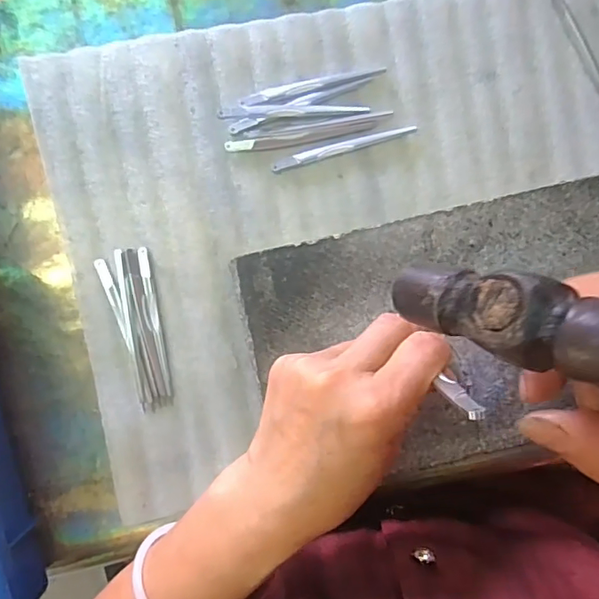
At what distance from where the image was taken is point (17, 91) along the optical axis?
0.364 m

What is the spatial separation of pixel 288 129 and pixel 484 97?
14.1 cm

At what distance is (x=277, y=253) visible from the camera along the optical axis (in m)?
0.307

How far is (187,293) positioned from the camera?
35.7 centimetres

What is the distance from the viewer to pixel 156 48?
0.364 meters

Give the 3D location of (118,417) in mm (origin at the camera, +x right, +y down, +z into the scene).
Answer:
(-123, 82, 348)

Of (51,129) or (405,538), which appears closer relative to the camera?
(405,538)

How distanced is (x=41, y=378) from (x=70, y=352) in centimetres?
2.7

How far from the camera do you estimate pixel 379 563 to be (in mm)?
267

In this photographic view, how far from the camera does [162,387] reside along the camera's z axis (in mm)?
356

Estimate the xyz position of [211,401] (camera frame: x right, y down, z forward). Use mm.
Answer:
(-61, 72, 355)

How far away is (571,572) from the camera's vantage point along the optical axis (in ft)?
0.753

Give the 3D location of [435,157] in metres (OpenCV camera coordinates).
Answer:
(0.096, -0.098, 0.369)

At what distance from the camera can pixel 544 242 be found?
1.025 feet

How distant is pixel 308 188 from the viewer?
1.192 feet

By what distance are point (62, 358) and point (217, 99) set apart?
8.23 inches

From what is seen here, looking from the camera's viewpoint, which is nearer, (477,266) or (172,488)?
(477,266)

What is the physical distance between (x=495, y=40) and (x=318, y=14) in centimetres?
12.5

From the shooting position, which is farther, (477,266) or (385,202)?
(385,202)

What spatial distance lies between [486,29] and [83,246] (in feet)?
1.044

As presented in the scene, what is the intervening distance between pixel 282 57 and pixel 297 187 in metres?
0.088
